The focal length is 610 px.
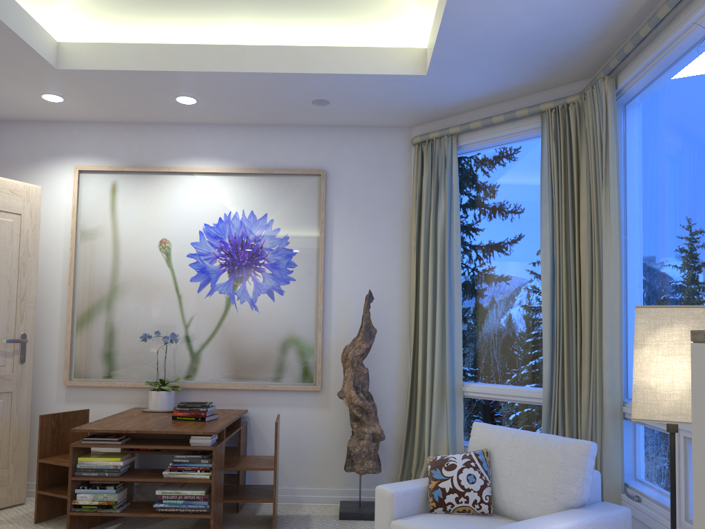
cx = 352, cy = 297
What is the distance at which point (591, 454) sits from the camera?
7.81 feet

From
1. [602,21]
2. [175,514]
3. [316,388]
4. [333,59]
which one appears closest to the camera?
[602,21]

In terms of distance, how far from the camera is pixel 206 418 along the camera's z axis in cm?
343

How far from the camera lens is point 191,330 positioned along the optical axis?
4.02 meters

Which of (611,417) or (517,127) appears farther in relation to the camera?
(517,127)

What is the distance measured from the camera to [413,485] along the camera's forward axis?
2.66m

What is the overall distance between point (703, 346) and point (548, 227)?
2.11 meters

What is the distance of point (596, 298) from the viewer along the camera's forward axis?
301 centimetres

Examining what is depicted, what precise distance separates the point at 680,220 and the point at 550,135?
1.07 m

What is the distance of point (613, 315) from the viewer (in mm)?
2853

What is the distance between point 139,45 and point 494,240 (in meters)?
2.29

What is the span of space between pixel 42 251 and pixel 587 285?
3414 mm

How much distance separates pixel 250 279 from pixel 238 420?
0.92 meters

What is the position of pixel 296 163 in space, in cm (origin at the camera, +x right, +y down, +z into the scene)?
(-38, -90, 409)

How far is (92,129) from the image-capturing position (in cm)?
411

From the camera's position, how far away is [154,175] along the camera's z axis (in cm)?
408

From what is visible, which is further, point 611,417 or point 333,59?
point 333,59

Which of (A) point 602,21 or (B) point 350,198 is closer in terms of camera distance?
(A) point 602,21

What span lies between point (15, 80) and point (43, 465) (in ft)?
7.21

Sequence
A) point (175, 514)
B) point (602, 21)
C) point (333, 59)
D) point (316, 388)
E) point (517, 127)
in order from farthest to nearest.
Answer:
1. point (316, 388)
2. point (517, 127)
3. point (333, 59)
4. point (175, 514)
5. point (602, 21)

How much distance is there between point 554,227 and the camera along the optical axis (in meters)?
3.32

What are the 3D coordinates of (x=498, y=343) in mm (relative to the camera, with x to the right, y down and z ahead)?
(871, 276, 3647)

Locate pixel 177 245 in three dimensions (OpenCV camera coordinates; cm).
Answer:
(-116, -34, 405)
